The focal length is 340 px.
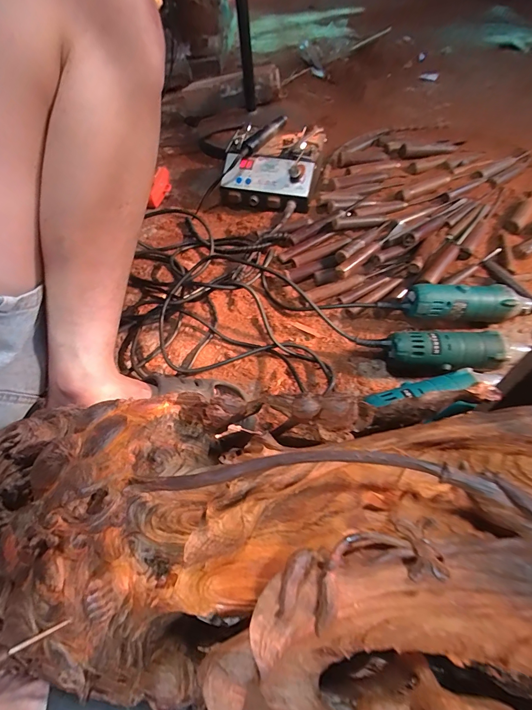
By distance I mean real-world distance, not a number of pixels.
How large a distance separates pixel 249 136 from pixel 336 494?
69.1 cm

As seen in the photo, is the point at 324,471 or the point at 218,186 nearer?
the point at 324,471

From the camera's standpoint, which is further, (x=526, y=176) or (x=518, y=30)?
(x=518, y=30)

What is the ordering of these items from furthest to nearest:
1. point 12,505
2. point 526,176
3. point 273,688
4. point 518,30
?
point 518,30 > point 526,176 > point 12,505 > point 273,688

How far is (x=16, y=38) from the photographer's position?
8.86 inches

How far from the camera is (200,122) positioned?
88.2 cm

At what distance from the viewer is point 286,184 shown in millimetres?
657

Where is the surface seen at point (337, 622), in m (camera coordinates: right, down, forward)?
(0.035, 0.130, 0.168)

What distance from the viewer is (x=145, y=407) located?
0.284 meters

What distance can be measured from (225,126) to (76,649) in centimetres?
99.1

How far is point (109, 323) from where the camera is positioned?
14.50 inches

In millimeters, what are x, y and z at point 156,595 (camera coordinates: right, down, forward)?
(-67, 147, 211)

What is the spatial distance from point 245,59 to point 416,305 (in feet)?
2.107

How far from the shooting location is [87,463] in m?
0.241

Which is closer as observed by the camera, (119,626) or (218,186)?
(119,626)

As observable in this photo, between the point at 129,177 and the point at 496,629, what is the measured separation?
14.79 inches

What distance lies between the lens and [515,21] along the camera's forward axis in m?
1.324

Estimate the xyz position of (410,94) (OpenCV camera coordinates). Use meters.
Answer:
(0.410, -0.739, 0.978)

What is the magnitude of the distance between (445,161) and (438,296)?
1.489ft

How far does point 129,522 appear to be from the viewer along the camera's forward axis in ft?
0.765

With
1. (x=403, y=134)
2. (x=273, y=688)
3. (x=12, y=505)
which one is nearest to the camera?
(x=273, y=688)

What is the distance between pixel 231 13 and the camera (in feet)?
3.643

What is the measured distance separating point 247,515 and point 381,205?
2.192ft
